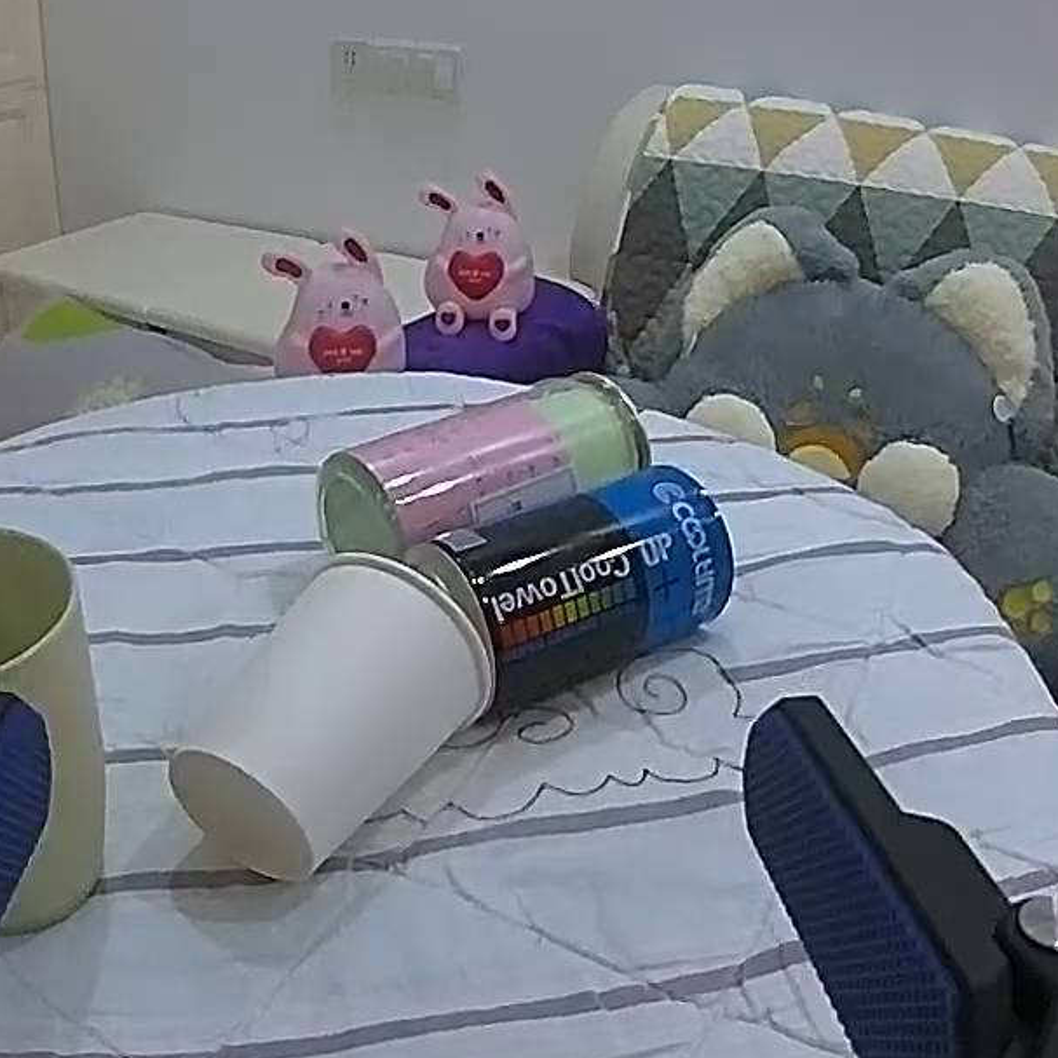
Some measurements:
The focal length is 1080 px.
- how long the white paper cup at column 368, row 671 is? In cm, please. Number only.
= 10.3
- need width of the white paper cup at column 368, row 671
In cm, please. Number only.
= 5.8
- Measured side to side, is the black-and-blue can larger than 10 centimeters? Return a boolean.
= False
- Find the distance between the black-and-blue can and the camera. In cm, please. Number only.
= 35.1
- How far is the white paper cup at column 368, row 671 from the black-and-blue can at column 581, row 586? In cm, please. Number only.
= 8.4
